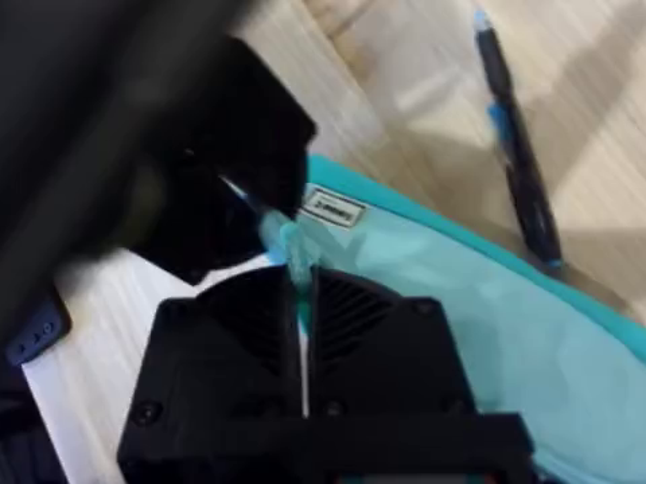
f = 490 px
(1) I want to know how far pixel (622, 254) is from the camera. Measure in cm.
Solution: 25.7
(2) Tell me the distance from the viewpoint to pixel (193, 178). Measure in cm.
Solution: 17.8
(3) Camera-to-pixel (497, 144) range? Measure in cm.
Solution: 27.6
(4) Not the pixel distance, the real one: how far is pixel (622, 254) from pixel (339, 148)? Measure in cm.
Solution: 16.3
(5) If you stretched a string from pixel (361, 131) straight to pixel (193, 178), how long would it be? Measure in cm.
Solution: 15.0
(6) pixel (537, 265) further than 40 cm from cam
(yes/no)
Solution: no
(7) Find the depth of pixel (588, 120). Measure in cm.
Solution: 26.1
